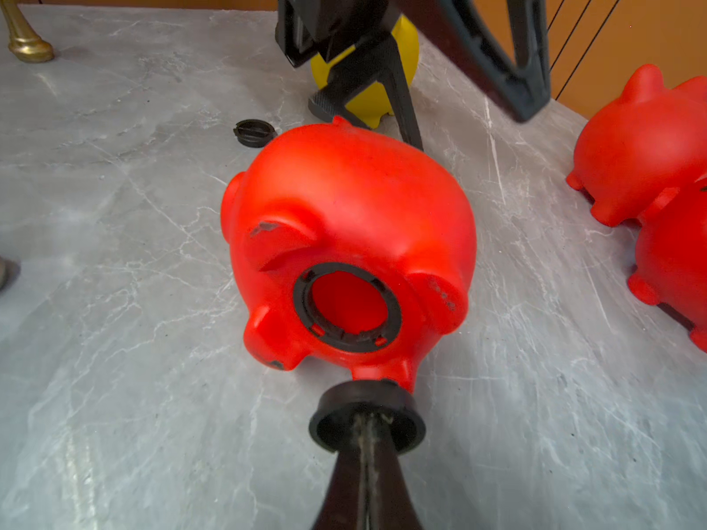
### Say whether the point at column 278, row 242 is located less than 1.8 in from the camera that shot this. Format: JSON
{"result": false}

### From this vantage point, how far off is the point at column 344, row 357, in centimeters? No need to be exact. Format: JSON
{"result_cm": 12}

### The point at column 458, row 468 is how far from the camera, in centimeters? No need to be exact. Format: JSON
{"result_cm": 15}

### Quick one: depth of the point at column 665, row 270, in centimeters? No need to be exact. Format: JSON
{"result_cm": 20}

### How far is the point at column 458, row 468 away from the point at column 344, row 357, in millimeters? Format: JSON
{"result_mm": 83}

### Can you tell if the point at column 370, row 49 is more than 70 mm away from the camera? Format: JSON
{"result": true}

